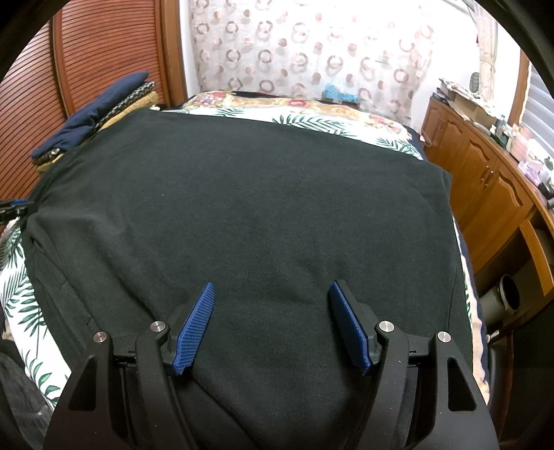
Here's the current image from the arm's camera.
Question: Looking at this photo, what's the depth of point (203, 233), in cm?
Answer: 14.5 cm.

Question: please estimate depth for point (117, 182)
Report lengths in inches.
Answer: About 7.6 in.

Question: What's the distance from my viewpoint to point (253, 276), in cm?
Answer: Close to 12.0 cm.

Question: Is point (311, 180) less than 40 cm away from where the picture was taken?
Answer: yes

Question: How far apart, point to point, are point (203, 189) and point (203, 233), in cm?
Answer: 5.1 cm or so.

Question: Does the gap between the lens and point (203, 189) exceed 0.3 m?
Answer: no

